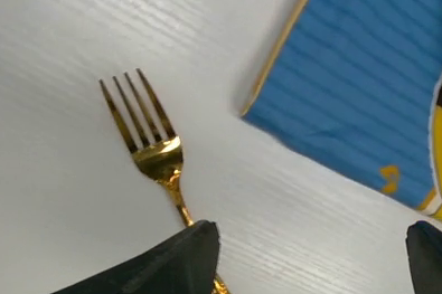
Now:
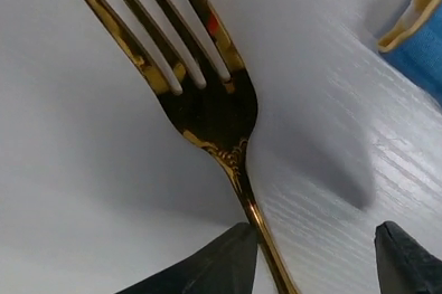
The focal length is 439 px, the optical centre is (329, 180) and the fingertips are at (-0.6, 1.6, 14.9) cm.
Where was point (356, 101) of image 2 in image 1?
[233, 144]
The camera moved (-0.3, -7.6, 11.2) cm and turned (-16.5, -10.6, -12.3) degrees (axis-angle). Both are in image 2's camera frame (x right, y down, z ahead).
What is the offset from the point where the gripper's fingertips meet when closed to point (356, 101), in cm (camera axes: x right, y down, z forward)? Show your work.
Same point in image 1: (233, 144)
Lens distortion: small
Corrected for the turn = (233, 144) rotated by (16.5, 10.6, 12.3) degrees = (336, 0)
Disparity in y = 0 - 101 = -101 px
Pixels from centre = 0 - 180 = -180 px
Depth = (focal length * move down - pixels from centre * move ahead) / disparity = (439 * (-7.6) - (-180) * 11.2) / (-101) = (-3336.4 - (-2016)) / (-101) = -1320.4 / (-101) = 13.1 cm
Right of the camera = (x - centre x) * depth / focal length = (356 - 329) * 13.1 / 439 = 0.8 cm
Down from the camera = (y - centre y) * depth / focal length = (101 - 180) * 13.1 / 439 = -2.4 cm
From the fingertips = (right, down, depth) - fingertips = (0.8, -2.4, 13.1) - (-0.6, 1.6, 14.9) = (1.4, -4.0, -1.8) cm
Between the fingers? no
